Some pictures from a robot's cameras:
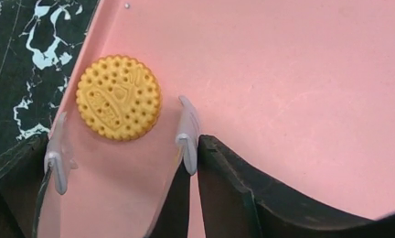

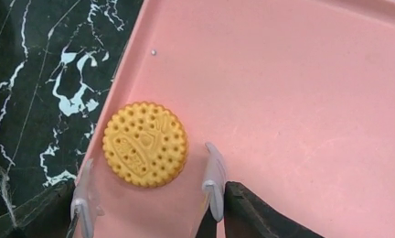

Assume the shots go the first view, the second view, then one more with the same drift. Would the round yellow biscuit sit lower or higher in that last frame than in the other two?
lower
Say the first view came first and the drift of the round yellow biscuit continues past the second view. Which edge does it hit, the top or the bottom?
the bottom
